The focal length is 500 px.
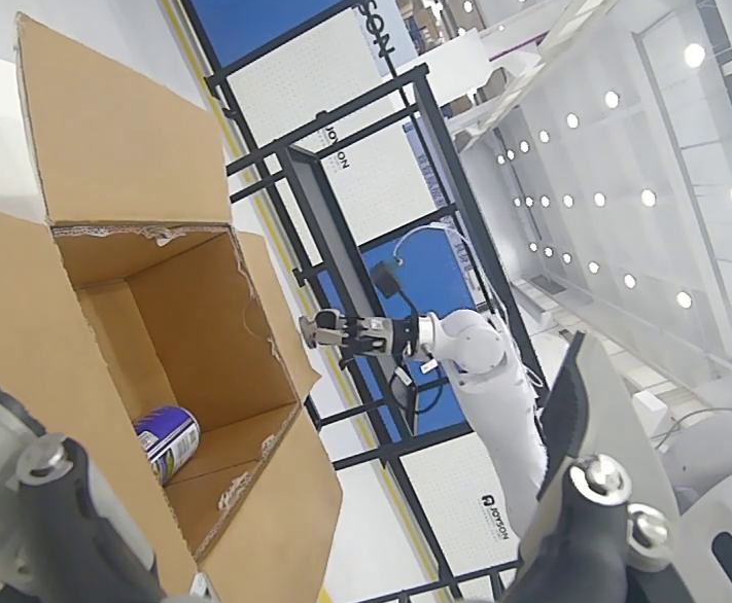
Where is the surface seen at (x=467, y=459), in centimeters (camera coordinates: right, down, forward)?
(71.1, 110.2, 344.9)

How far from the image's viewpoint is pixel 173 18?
3004mm

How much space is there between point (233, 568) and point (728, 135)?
565.9 cm

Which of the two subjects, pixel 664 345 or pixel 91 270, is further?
pixel 664 345

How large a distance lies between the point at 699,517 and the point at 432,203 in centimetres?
287.4

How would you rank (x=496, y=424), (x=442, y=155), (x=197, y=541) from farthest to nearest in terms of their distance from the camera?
(x=442, y=155) > (x=496, y=424) > (x=197, y=541)

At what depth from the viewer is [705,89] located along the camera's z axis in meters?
4.549

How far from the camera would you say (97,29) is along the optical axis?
207.6 cm

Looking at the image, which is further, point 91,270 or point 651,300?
point 651,300

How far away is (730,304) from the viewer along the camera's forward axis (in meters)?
5.124

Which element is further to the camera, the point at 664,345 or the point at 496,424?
the point at 664,345

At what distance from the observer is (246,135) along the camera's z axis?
125.39 inches

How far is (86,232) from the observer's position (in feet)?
1.051

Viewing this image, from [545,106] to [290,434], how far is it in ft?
21.348

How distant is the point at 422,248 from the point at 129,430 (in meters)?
3.072

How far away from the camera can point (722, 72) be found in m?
4.413

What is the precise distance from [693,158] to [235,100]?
4351mm

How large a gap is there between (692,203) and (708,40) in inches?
58.37

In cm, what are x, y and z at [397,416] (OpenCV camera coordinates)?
(7.7, 27.9, 120.1)

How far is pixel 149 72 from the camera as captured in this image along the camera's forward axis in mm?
2429

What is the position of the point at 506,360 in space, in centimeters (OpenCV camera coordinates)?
(21.1, 8.9, 75.5)

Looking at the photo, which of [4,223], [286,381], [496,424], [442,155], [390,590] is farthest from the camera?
[390,590]

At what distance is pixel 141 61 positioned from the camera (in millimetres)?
2393
